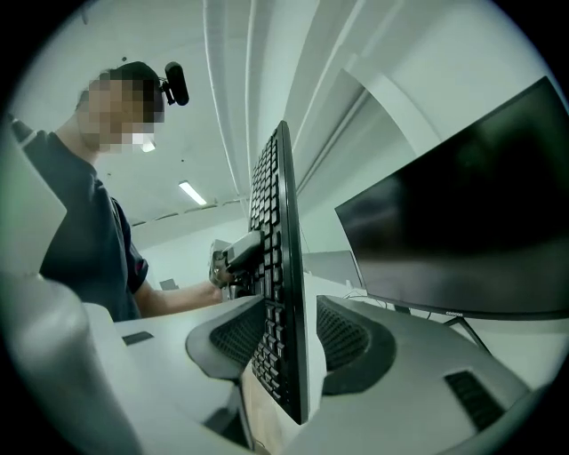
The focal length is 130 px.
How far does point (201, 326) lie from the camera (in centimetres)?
4.9

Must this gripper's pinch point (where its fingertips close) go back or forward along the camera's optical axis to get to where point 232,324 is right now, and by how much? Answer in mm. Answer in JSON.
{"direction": "back", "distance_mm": 44}

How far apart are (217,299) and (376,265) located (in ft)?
1.548

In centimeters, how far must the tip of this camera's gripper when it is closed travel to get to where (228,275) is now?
15.6

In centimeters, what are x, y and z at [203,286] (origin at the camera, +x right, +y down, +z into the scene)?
(-20.1, 13.6, 29.2)

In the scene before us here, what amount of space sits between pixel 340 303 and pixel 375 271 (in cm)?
41.9

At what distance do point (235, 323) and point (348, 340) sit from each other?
67 millimetres

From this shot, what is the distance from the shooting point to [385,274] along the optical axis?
1.155 ft

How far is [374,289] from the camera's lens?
0.411 metres

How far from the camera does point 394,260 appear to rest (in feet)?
1.025

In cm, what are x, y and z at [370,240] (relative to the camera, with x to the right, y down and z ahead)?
(27.3, 2.7, 38.4)

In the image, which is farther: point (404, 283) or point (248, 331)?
point (404, 283)

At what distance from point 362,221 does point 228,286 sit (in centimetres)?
41.5

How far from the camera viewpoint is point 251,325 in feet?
0.266

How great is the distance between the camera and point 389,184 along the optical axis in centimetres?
26.6

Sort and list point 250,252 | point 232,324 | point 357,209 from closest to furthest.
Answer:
point 232,324 → point 250,252 → point 357,209

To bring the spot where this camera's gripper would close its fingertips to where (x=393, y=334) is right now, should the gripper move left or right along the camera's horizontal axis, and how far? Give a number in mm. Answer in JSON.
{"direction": "right", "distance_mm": 57}

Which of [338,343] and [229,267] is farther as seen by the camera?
[229,267]

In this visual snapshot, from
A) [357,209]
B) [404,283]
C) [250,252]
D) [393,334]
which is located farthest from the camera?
[357,209]

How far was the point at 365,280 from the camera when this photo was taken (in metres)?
0.445

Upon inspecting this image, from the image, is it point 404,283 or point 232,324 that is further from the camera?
point 404,283

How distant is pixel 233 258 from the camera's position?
207 millimetres

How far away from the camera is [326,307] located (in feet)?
0.278

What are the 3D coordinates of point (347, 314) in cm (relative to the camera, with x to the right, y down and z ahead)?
(3.7, 4.8, 6.8)

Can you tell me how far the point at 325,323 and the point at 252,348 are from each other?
0.190ft

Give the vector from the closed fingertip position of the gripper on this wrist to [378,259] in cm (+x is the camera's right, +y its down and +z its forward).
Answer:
(30.4, 3.5, 26.4)

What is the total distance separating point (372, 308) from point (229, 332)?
8.2 centimetres
